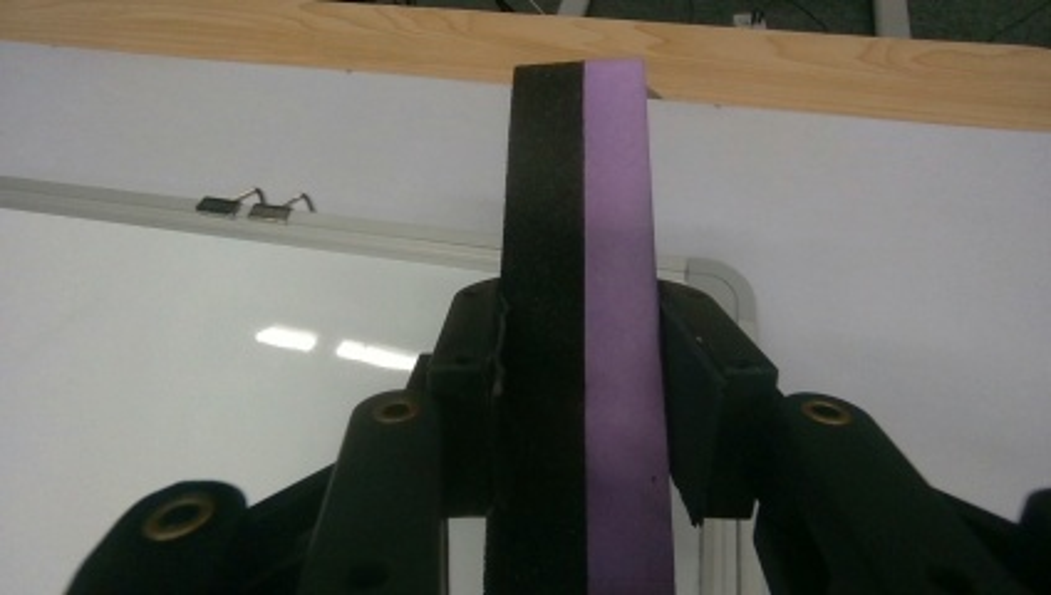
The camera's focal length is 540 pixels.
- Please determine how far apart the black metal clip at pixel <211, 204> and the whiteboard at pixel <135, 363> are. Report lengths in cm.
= 7.5
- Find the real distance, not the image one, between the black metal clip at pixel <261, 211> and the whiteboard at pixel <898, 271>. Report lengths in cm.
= 26.7
